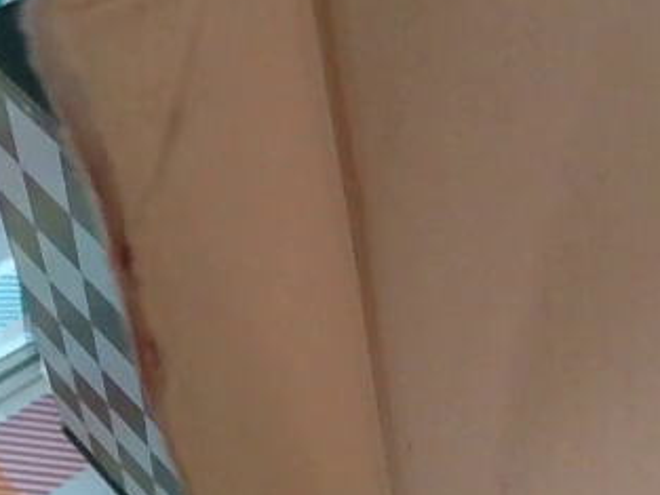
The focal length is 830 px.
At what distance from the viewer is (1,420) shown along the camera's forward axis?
2.655 ft

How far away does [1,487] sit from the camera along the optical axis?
2.547ft

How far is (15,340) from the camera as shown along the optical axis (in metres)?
0.794

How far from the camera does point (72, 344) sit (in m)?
0.485

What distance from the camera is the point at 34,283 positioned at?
0.480m

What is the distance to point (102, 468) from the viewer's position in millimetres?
601
